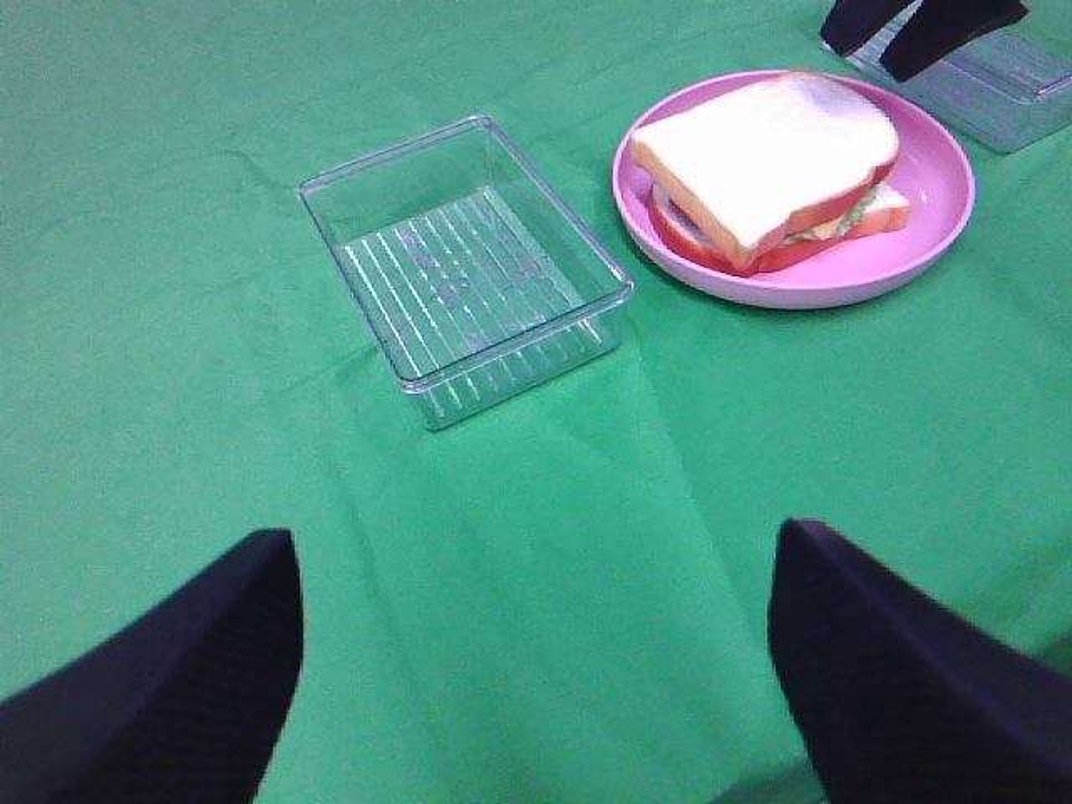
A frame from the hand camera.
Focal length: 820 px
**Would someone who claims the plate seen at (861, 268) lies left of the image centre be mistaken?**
yes

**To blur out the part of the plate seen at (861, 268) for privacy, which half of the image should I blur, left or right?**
right

